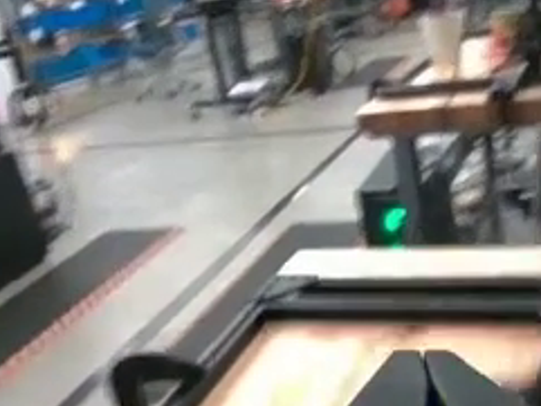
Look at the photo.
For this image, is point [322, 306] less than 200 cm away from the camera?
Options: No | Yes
Yes
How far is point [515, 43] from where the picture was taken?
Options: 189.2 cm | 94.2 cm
189.2 cm
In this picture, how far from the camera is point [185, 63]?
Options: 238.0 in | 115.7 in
238.0 in
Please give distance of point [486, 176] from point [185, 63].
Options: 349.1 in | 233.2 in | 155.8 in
155.8 in
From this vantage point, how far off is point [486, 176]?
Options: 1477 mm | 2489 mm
2489 mm
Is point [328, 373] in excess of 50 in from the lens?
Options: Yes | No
No
